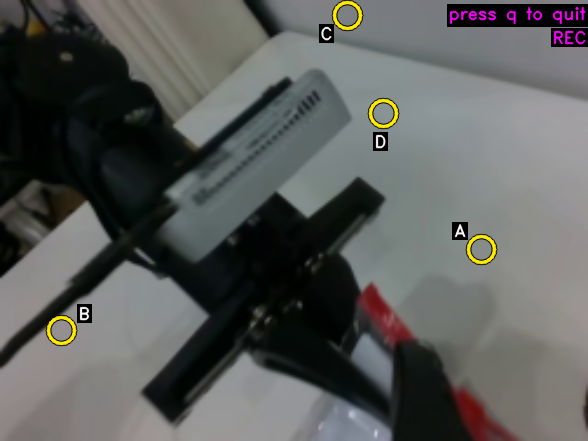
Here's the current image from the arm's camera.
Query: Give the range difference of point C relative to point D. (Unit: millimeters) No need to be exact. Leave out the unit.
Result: 123
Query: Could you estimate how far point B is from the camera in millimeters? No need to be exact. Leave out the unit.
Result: 560
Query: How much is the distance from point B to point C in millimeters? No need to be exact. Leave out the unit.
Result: 452
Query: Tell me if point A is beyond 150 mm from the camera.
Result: Yes
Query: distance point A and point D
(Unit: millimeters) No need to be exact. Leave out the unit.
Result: 192
